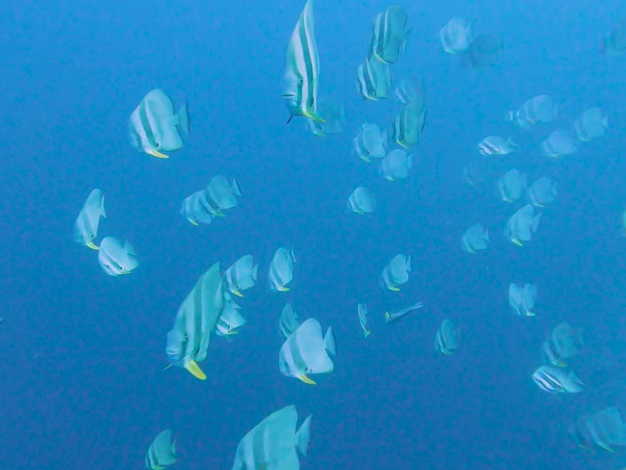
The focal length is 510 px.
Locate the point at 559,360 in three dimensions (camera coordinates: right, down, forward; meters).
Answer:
(2.62, 1.34, 5.78)

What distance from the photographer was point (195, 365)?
2.18 meters

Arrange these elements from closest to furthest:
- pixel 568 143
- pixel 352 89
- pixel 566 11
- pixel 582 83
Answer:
pixel 568 143 → pixel 352 89 → pixel 582 83 → pixel 566 11

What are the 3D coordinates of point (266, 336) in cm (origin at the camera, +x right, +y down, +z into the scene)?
(-93, 198, 989)

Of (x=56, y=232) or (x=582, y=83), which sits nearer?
(x=56, y=232)

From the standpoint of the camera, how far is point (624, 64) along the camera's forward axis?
96.2 ft

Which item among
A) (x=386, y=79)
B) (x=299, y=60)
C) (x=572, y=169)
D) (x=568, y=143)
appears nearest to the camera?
(x=299, y=60)

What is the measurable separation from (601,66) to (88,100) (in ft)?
84.9

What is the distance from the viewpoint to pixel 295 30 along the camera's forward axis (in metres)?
1.72

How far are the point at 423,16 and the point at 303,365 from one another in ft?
85.2

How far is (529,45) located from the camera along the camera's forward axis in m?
29.9

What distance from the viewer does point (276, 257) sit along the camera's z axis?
4.82m

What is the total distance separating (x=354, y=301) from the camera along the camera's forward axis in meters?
11.4

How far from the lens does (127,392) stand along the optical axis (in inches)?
353

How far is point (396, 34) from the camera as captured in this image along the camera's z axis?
3.39m

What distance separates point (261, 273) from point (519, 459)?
5.70 m

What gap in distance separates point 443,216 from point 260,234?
554 cm

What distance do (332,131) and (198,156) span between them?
9.19 meters

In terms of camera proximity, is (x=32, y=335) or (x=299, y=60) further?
(x=32, y=335)

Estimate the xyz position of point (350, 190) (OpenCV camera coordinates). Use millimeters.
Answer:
(1023, -1240, 14561)

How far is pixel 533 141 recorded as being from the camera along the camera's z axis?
1877cm

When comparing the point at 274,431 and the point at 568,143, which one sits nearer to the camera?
the point at 274,431

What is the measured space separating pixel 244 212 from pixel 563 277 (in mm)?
8018
